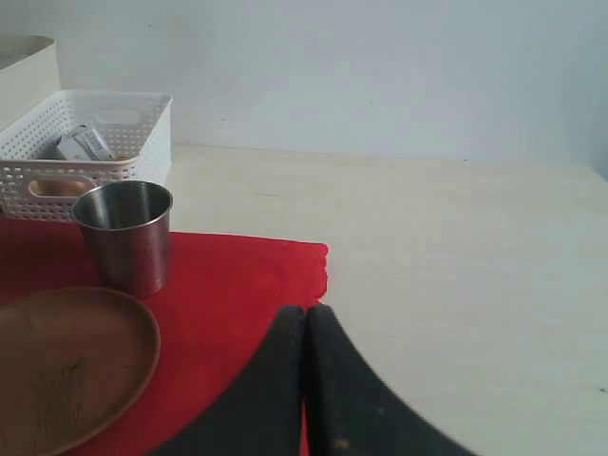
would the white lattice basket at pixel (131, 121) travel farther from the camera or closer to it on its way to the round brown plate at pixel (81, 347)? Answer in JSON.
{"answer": "closer"}
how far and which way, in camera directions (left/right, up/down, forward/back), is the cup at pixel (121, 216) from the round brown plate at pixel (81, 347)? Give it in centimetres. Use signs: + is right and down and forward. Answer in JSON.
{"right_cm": 0.2, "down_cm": -9.5, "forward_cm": 6.8}
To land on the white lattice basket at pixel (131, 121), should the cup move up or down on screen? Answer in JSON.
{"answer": "up"}
